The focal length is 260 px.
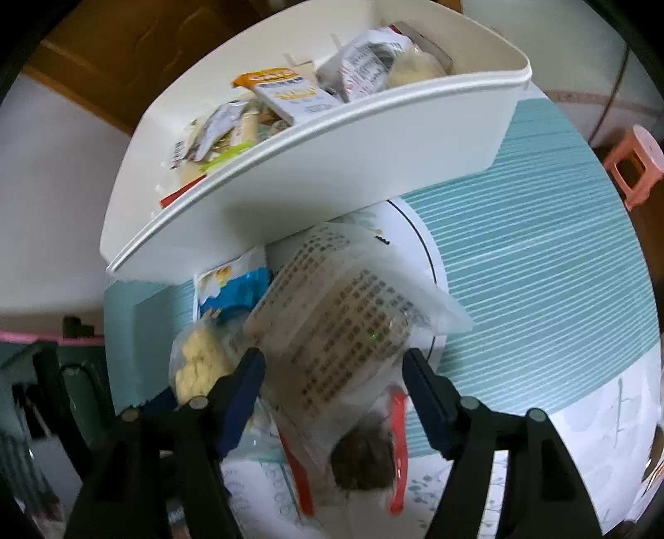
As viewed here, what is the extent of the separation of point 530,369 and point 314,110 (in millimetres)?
208

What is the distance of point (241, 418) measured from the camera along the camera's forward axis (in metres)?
0.081

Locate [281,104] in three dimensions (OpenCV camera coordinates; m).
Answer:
(-0.034, -0.122, 0.137)

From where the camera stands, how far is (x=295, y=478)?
0.137 m

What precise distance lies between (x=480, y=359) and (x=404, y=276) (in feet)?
0.218

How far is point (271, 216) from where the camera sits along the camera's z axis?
0.141 metres

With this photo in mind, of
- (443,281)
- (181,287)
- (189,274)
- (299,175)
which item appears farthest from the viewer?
(181,287)

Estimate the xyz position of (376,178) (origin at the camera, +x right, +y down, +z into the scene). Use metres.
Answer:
(0.023, -0.058, 0.126)

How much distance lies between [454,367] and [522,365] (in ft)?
0.142

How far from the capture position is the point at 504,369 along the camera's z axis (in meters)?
0.115

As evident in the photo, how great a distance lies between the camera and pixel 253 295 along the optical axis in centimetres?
16.0

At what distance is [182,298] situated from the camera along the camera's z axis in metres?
0.213

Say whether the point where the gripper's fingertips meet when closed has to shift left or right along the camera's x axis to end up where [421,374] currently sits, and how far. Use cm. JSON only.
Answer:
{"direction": "right", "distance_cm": 3.4}

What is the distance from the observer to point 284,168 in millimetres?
101

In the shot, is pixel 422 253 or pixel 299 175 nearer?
pixel 299 175

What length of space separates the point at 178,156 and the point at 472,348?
0.310 metres

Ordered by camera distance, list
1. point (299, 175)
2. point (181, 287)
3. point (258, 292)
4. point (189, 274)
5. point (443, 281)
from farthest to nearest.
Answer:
1. point (181, 287)
2. point (189, 274)
3. point (258, 292)
4. point (443, 281)
5. point (299, 175)

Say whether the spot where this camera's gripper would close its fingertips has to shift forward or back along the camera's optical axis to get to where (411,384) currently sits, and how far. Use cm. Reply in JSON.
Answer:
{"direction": "back", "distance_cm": 3.1}

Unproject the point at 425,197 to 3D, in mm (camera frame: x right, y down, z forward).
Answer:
(60, -57, 149)

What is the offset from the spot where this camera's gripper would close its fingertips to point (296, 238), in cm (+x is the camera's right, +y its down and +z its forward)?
(-2.6, -6.9, 4.3)

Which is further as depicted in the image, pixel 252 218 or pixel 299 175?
pixel 252 218

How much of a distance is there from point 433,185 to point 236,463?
259 millimetres

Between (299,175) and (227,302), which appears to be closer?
(299,175)

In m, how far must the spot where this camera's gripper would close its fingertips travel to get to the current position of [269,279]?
0.068

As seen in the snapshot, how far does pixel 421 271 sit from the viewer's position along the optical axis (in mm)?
142

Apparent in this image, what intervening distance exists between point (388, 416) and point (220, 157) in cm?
22.2

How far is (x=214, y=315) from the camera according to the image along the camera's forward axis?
0.163 metres
